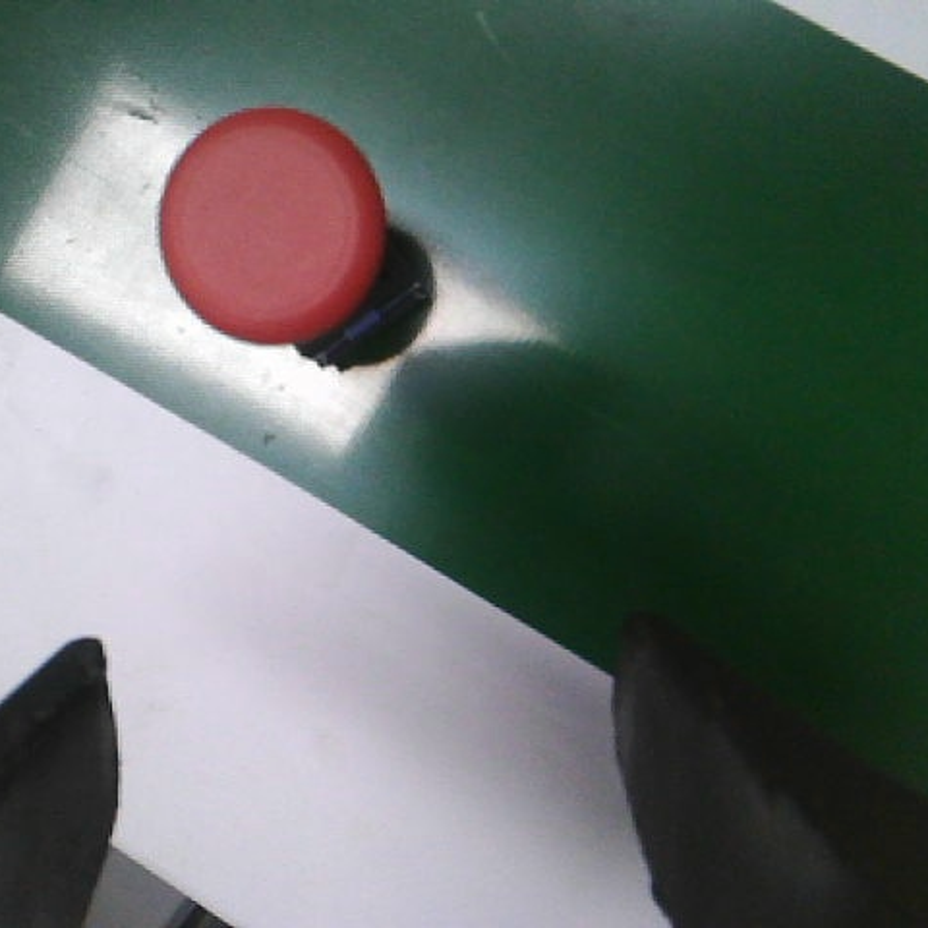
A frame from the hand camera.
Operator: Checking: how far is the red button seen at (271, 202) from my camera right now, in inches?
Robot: 4.2 inches
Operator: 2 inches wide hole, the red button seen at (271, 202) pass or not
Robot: Yes
